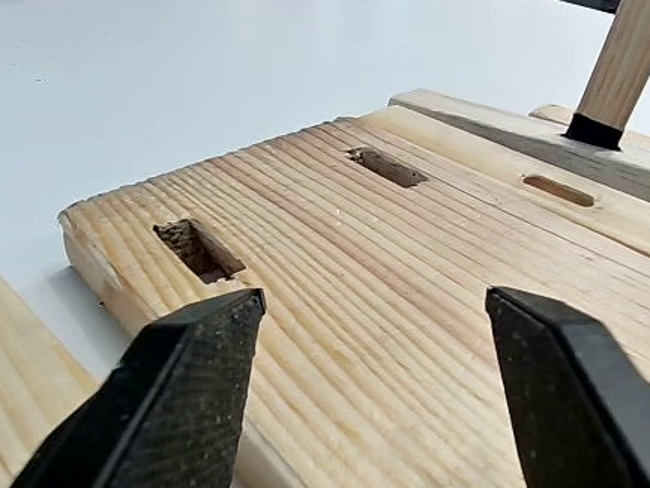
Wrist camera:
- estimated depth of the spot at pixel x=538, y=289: 5.7 inches
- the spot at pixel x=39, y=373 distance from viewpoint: 4.9 inches
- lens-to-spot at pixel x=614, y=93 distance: 8.8 inches
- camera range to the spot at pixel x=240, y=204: 7.2 inches
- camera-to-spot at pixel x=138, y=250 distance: 6.3 inches
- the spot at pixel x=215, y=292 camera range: 5.7 inches
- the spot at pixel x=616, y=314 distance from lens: 5.4 inches
